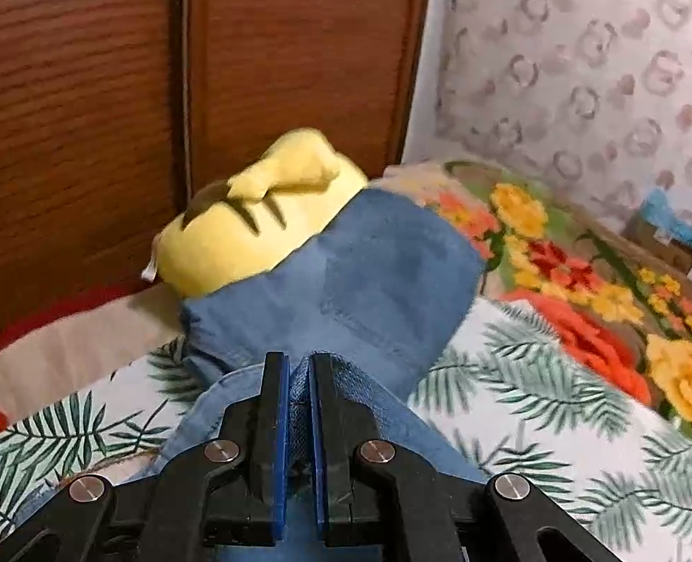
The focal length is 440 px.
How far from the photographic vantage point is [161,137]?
2.155ft

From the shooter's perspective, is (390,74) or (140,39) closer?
(140,39)

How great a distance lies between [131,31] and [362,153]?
696mm

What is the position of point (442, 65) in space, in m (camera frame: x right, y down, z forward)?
(0.492, -1.026, 1.963)

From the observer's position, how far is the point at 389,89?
107.4 cm

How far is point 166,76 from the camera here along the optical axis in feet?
1.977

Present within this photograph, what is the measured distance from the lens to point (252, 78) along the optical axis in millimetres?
745

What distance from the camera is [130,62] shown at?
544 millimetres

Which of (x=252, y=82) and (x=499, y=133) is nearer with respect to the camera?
(x=252, y=82)

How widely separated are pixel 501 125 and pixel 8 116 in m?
1.931

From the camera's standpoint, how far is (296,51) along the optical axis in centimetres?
78.9

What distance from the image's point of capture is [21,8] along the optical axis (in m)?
0.377

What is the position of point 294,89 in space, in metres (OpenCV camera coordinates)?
(-0.096, -0.381, 0.839)

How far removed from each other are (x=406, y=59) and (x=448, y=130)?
109.7 cm

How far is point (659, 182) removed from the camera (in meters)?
1.495

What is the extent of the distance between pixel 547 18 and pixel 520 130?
534 mm

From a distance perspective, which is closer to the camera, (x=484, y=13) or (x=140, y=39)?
(x=140, y=39)
